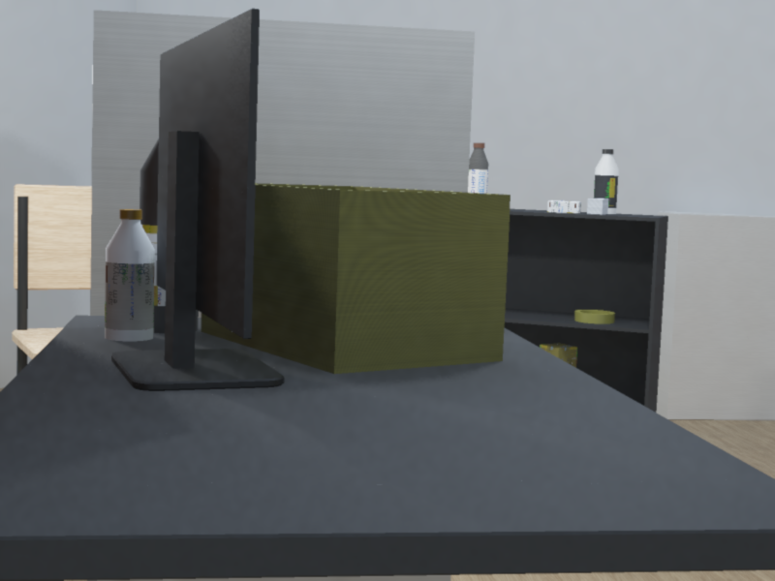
Give me the depth of the bottle at 129,281. In m, please. Leave out the unit. Answer: 1.6
What's the distance from my viewpoint to the monitor at 205,211? In m, please. Leave out the unit. Answer: 1.3
Give the depth of the spot at 258,162 relative to the camera. In m, please. Leave out the unit. Answer: 2.1
The spot at 650,245 and the spot at 53,25: which one is nearer to the camera? Answer: spot at 650,245
